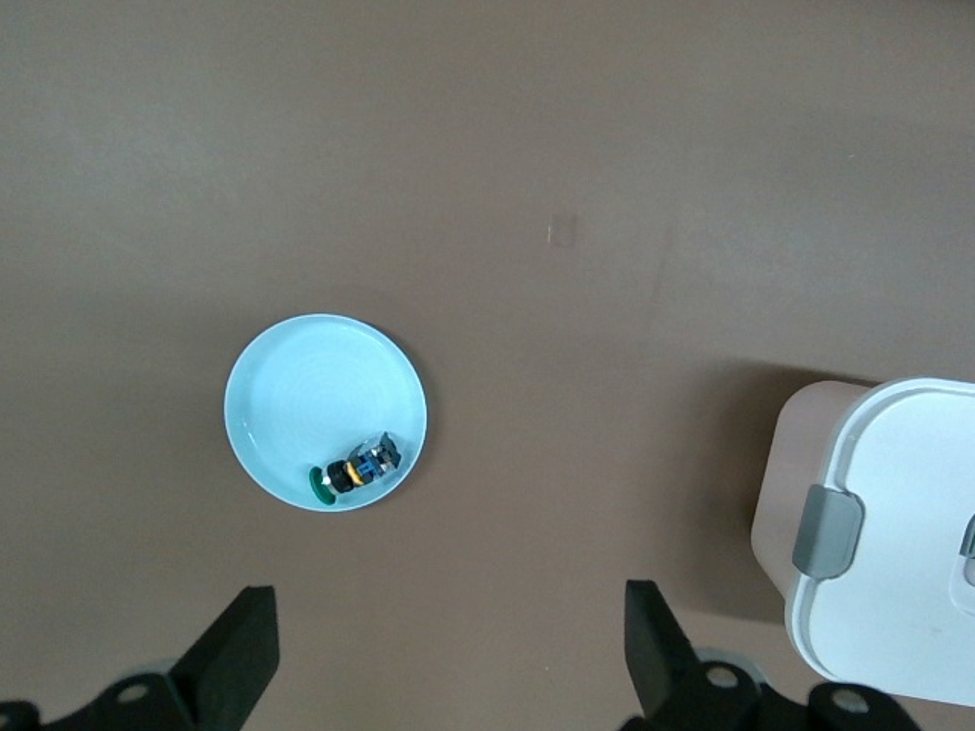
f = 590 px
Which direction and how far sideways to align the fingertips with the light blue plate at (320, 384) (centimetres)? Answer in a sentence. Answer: The lateral move that lines the hand up with the light blue plate at (320, 384) is 15.1 cm left.
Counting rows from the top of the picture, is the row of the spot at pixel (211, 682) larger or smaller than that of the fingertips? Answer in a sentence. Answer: The row number is larger for the spot at pixel (211, 682).
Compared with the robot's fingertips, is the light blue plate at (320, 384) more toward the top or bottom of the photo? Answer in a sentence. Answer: The light blue plate at (320, 384) is nearer the top of the photo than the robot's fingertips.
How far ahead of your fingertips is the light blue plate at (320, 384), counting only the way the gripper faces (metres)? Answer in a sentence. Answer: The gripper's remaining advance to be level with the light blue plate at (320, 384) is 0.391 m.
